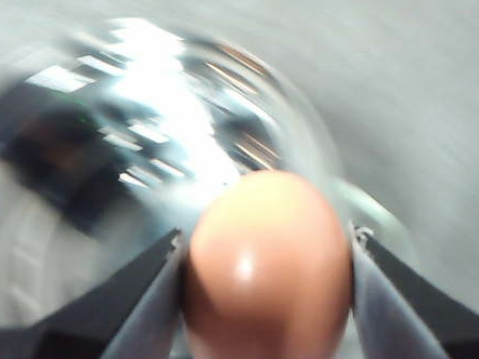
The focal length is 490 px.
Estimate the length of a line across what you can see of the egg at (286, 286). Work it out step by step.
True size: about 4.0 cm
Edge pixels: (183, 286), (351, 286)
Size in pixels = 351 - 183 = 168 px
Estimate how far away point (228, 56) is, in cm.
29.8
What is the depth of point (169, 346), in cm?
11.3
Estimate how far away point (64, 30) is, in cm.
52.3
